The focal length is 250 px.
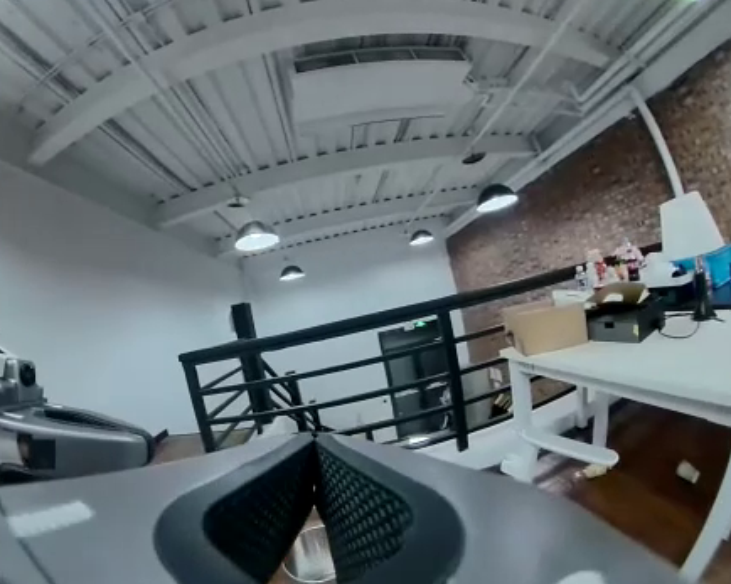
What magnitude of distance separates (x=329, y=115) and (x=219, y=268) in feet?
12.667

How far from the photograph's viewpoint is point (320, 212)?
4.820 metres

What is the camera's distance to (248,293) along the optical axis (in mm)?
5764

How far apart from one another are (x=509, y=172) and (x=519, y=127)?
1.165 m

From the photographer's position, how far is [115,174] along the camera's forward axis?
5.934ft

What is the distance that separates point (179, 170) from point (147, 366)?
230.7cm

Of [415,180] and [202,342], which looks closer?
[202,342]

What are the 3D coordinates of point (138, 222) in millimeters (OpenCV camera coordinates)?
(-2709, -906, 2325)

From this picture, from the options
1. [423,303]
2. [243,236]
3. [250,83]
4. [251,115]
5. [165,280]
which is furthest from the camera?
[165,280]

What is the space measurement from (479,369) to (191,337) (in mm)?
3683

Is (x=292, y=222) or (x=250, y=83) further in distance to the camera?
(x=292, y=222)

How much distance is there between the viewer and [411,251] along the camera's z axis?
21.226 feet

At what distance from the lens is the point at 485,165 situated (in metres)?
4.352

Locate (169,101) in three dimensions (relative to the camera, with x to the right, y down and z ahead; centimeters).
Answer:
(-152.2, -162.6, 144.4)

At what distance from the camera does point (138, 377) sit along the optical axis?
196.5 centimetres

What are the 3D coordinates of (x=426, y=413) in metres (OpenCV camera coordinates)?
(0.351, 0.654, 1.314)

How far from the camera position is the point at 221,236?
14.726ft

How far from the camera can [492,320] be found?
224.61 inches

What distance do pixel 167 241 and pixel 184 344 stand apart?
151.1 centimetres

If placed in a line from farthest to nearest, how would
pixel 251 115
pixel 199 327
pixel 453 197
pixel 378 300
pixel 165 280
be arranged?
pixel 378 300 > pixel 453 197 > pixel 199 327 > pixel 165 280 > pixel 251 115

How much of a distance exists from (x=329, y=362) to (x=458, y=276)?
396.1cm

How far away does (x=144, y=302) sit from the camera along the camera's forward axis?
2279 mm

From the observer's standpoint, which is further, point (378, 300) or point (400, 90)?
point (378, 300)
